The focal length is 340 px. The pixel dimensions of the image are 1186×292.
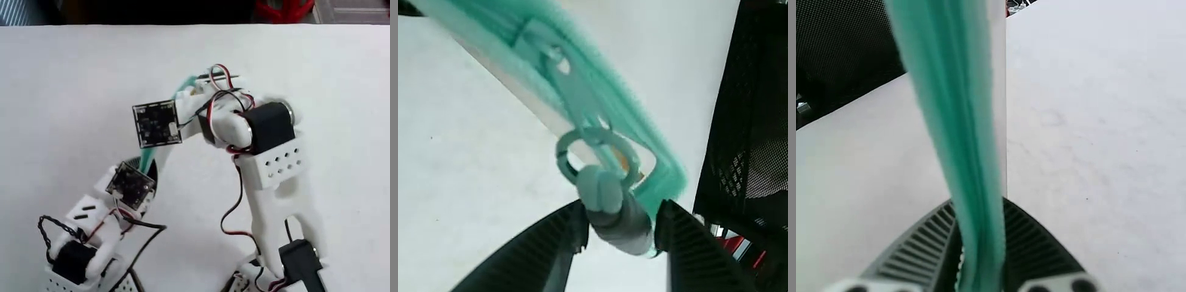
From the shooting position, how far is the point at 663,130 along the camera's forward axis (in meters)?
0.436

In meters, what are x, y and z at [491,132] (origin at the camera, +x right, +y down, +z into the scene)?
(-0.091, -0.012, 0.311)

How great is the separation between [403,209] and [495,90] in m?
0.124

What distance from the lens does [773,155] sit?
58.1 centimetres

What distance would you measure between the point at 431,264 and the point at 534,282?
0.272 metres

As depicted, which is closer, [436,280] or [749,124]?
[436,280]

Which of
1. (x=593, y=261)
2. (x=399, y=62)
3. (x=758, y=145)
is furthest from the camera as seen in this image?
(x=758, y=145)

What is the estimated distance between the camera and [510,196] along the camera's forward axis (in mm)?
340

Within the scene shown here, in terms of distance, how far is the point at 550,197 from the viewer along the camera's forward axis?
1.203ft

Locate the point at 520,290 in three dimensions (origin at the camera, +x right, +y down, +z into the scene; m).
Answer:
(-0.018, 0.037, 0.086)

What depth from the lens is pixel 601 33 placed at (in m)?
0.344

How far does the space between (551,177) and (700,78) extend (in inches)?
9.37

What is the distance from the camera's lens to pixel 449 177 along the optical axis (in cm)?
30.1

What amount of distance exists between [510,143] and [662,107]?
0.645ft

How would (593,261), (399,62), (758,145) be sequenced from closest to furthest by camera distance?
(399,62)
(593,261)
(758,145)

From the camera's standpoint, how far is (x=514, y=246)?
0.103 metres

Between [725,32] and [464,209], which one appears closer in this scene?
[464,209]

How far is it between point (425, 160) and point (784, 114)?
54.6 centimetres

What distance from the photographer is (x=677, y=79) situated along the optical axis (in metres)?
0.424

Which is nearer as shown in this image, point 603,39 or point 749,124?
point 603,39

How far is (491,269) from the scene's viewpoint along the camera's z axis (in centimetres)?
9.2

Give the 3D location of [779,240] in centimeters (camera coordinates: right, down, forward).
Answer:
(31.7, 16.1, 56.5)

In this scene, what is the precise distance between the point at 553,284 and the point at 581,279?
0.357 metres
